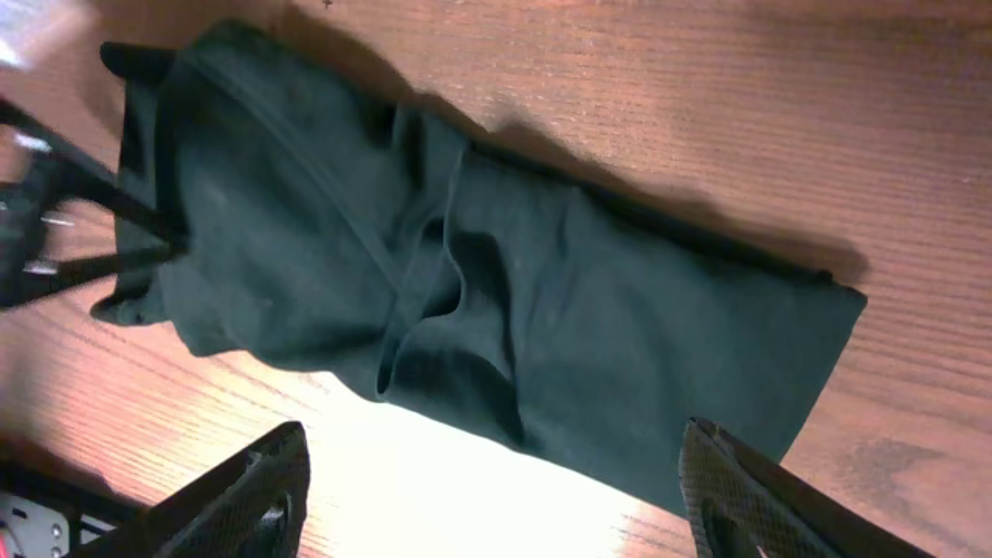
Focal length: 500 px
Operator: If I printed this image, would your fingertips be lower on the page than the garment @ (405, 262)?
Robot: Yes.
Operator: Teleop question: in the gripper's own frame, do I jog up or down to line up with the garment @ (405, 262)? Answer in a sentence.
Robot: Move the gripper down.
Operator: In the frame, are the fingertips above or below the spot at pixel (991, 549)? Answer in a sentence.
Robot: The fingertips appear above the spot at pixel (991, 549) in the frame.
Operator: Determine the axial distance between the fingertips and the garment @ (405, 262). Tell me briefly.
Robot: Around 16.7 cm forward.
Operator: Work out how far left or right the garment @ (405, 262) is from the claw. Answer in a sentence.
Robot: It's 4.5 cm left.
